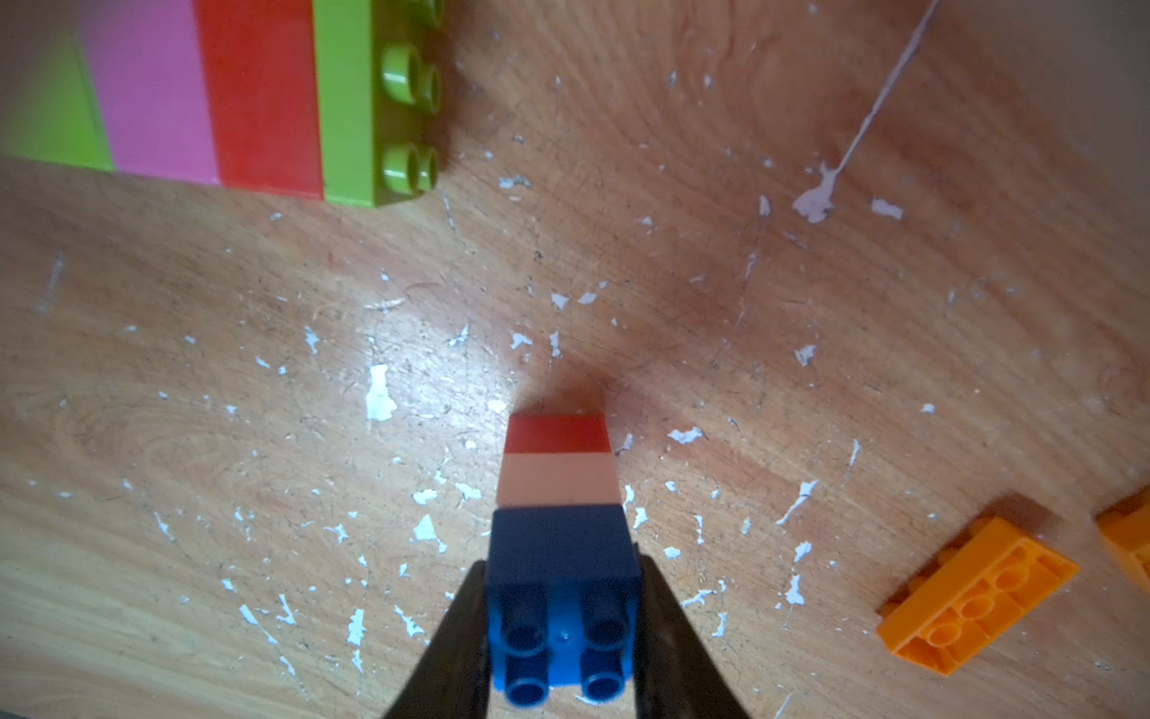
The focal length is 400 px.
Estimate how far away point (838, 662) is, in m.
0.18
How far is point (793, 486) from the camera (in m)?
0.14
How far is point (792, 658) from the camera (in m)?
0.18
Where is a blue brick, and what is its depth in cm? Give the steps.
Location: (565, 575)
Edge pixels: (488, 608), (637, 602)
Apparent size = sqrt((637 - 488)^2 + (608 - 602)^2) = 149 px
Real size ≈ 3.0 cm
Distance from the camera = focal length * real size / apparent size = 400 * 3.0 / 149 = 8.1 cm
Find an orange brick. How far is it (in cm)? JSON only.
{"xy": [992, 577], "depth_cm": 14.9}
